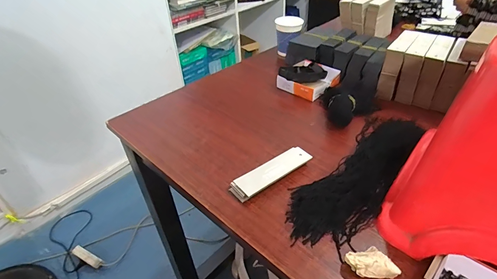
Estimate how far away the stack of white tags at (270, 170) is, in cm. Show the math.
Opposite edges: (233, 194), (303, 150)
True size ≈ 12.6 cm
Size in the image = √((303 − 233)² + (194 − 150)²) = 83 px
Focal length ≈ 300 px
Depth = focal length × true size ÷ size in the image = 300 × 12.6 ÷ 83 = 45.5 cm
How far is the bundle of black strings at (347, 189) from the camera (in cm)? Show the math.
Opposite edges: (392, 118), (310, 246)
True size ≈ 22.9 cm
Size in the image = √((392 − 310)² + (246 − 118)²) = 152 px
Depth = focal length × true size ÷ size in the image = 300 × 22.9 ÷ 152 = 45.2 cm
